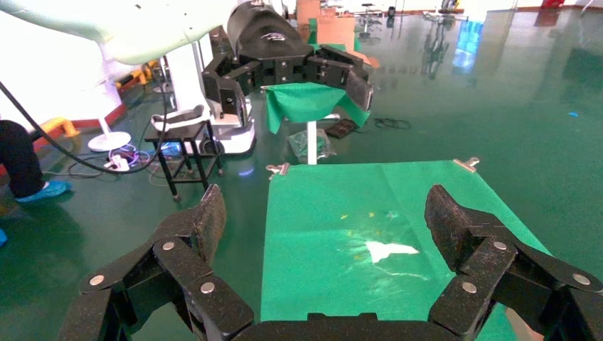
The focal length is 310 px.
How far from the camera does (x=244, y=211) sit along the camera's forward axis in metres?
1.81

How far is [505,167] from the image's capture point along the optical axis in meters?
2.06

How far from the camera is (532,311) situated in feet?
0.30

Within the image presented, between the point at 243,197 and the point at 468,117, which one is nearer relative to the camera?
the point at 243,197

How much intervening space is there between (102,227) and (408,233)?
5.751 feet

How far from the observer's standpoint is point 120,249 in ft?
5.30

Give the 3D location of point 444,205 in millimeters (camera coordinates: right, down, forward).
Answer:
(59, 13, 128)

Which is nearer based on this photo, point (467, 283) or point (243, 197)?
point (467, 283)

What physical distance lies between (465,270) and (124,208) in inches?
84.28

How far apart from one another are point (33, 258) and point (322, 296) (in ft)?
5.75

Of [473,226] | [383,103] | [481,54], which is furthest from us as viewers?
[481,54]

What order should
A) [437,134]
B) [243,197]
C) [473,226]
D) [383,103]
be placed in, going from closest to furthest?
1. [473,226]
2. [243,197]
3. [437,134]
4. [383,103]

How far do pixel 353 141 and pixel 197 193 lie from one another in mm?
1230

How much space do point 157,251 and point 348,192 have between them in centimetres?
73.0

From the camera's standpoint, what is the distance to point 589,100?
2882mm

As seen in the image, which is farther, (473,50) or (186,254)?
(473,50)

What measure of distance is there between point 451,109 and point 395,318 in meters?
2.75

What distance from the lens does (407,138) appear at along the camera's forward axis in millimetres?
2442

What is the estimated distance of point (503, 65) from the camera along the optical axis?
150.55 inches

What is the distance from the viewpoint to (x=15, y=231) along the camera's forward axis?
173.5 centimetres

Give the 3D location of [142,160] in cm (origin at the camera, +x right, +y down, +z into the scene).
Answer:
(-119.1, -10.2, 228.3)

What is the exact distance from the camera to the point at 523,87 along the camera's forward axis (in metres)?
3.23

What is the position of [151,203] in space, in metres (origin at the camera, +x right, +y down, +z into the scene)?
(-0.946, 0.184, 1.916)
